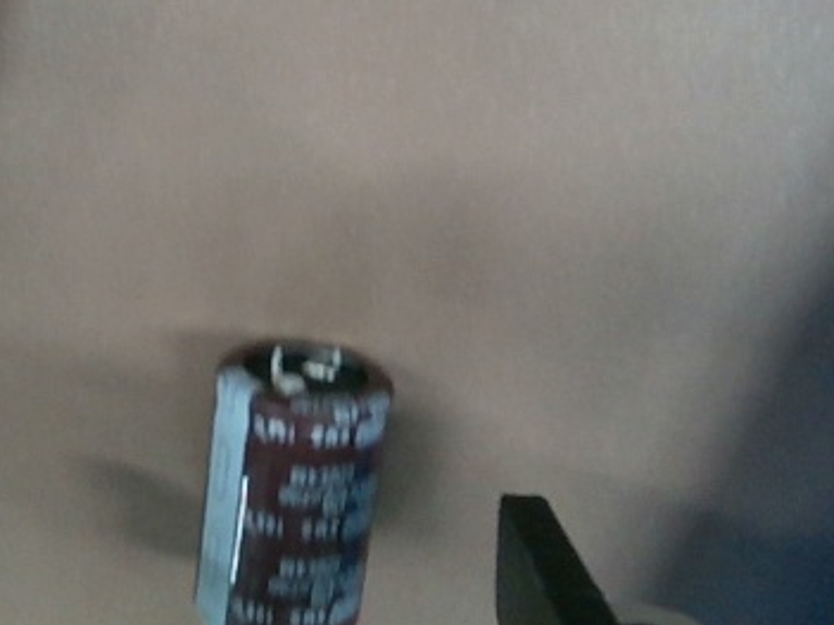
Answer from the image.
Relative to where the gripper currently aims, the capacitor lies 0.5 inches to the right and 0.6 inches up.
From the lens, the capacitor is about 5.8 inches away.
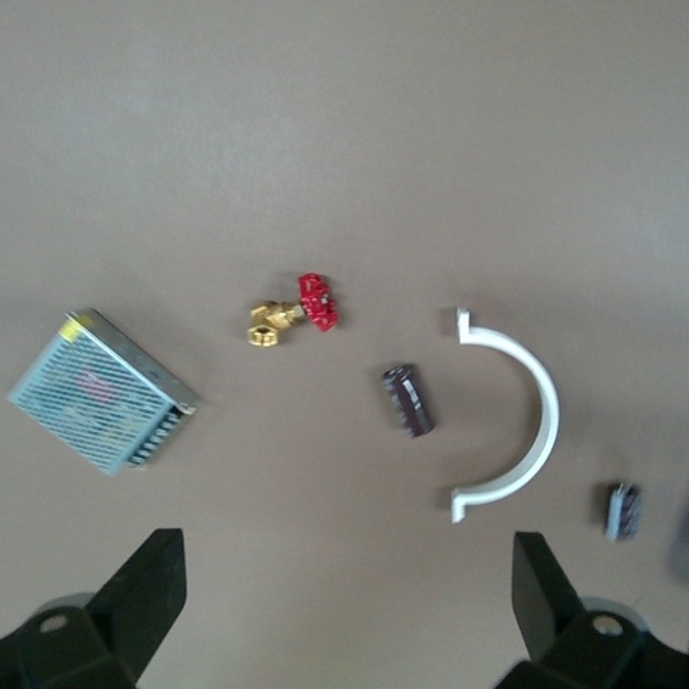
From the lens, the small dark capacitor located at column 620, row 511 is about 20.3 inches away.
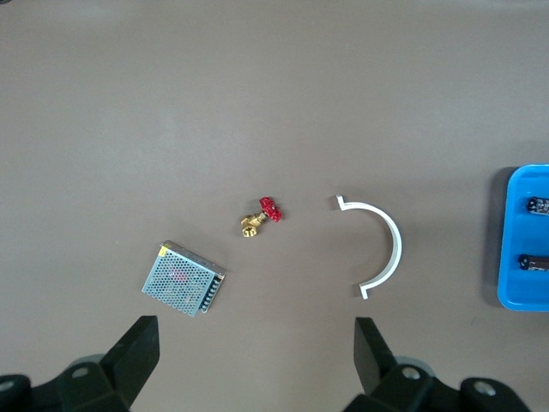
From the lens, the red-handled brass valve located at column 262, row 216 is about 23.4 inches away.
